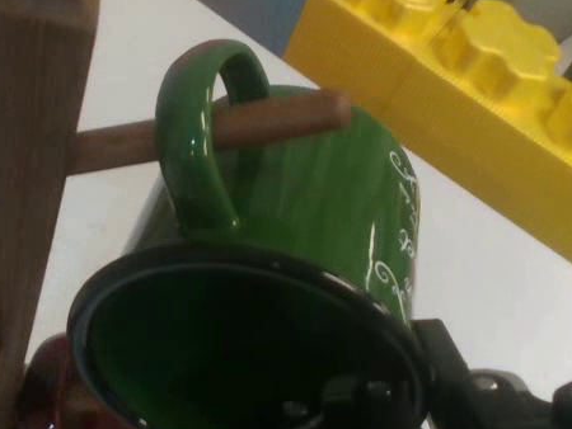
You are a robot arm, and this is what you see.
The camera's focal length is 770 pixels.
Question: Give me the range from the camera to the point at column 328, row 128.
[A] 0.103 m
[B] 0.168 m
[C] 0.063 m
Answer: [B] 0.168 m

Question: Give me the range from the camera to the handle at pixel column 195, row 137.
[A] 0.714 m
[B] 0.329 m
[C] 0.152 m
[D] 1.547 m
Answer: [C] 0.152 m

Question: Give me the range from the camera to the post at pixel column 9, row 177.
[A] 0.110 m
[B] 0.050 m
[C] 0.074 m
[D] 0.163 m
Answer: [D] 0.163 m

